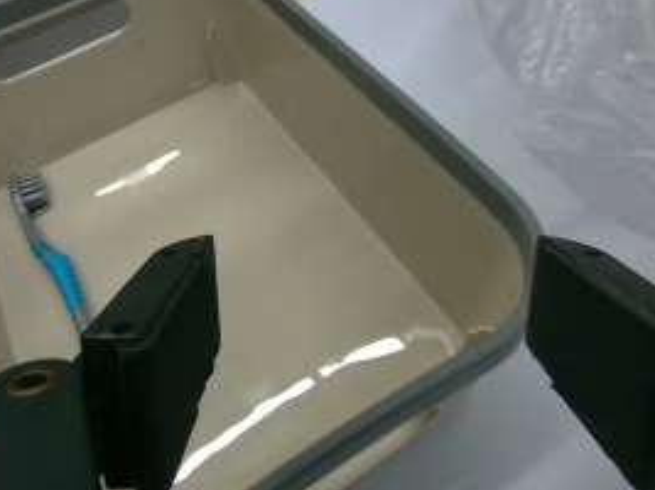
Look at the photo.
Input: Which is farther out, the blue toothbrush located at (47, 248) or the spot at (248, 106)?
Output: the spot at (248, 106)
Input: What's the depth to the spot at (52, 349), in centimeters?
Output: 24.9 centimeters
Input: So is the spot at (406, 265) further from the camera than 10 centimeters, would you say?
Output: yep
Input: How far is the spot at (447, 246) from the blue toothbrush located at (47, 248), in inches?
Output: 8.0 inches
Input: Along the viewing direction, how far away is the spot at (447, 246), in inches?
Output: 8.1 inches
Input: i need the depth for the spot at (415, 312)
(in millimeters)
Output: 241 millimeters
